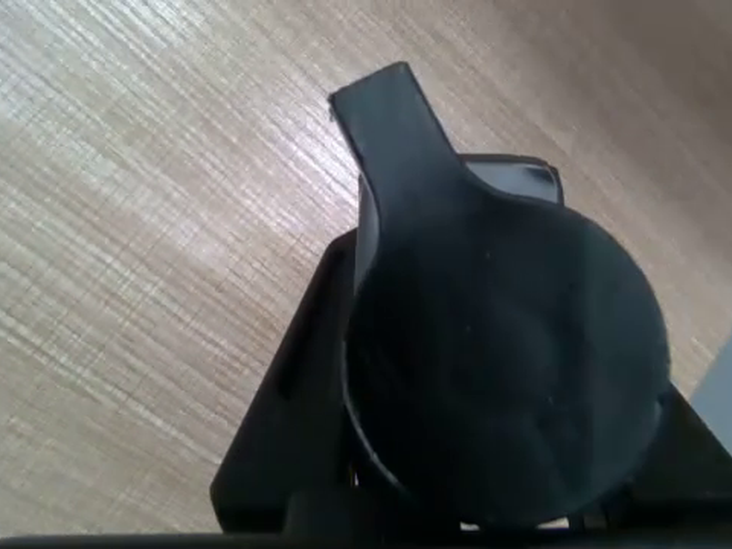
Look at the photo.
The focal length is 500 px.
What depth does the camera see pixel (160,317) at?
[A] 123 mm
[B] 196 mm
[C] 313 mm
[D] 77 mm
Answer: [B]
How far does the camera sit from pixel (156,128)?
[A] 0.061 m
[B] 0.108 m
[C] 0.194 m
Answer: [C]
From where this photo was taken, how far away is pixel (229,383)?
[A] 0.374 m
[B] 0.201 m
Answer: [B]
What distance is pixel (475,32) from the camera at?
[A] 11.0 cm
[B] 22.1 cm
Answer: [B]
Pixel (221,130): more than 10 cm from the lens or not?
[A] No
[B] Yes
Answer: [B]
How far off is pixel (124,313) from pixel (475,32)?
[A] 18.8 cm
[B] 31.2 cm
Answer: [A]
